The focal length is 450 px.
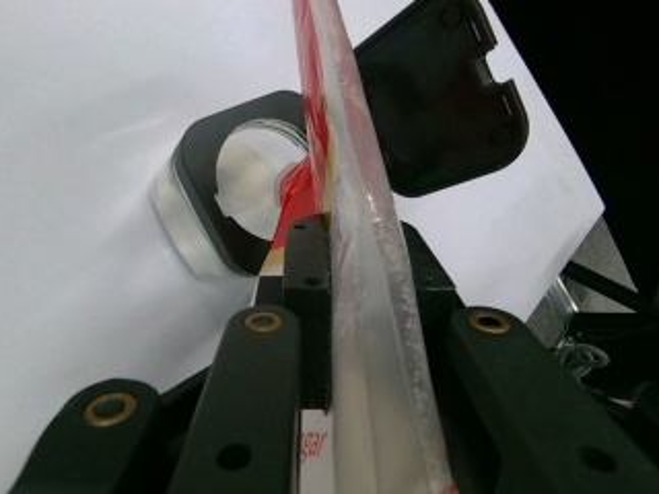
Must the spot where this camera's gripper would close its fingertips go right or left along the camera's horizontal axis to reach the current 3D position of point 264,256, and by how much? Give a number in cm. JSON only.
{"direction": "left", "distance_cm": 3.1}

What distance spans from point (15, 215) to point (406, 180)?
19.5 centimetres

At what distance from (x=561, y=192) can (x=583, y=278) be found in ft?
3.50

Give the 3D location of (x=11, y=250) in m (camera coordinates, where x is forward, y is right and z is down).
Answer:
(0.212, -0.159, 0.002)

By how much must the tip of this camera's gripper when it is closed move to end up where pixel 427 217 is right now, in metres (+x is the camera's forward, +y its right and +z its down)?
(0.240, 0.072, -0.025)

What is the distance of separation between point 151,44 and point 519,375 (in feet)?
0.90

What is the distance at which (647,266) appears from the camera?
1323mm

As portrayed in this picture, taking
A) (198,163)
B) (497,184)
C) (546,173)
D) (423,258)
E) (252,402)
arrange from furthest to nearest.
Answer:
(546,173) > (497,184) > (198,163) > (423,258) > (252,402)

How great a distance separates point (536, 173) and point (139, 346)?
1.214ft

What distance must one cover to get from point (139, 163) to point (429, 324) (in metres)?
0.22

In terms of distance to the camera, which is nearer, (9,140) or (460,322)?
(460,322)

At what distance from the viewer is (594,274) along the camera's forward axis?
52.83 inches

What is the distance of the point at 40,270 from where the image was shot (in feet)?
0.71

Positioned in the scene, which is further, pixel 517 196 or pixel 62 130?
pixel 517 196

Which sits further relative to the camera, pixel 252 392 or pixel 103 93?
pixel 103 93

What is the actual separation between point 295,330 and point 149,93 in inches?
9.06

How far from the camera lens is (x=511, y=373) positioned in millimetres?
66

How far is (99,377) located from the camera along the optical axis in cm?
22.7

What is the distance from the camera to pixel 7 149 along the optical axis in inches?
8.49

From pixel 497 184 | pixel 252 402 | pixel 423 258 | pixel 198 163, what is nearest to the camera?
pixel 252 402

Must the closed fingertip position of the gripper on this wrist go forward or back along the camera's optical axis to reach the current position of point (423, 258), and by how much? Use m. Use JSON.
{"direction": "back", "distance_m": 0.018}

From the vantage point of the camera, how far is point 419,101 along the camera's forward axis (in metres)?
0.19

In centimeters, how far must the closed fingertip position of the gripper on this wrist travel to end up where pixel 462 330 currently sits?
4.3

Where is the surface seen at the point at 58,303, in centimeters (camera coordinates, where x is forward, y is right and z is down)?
(22.0, -13.9, 2.9)

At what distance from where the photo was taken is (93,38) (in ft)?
0.80

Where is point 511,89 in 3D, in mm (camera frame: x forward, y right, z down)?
(165, 66, -57)

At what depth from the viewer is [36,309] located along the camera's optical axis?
215 millimetres
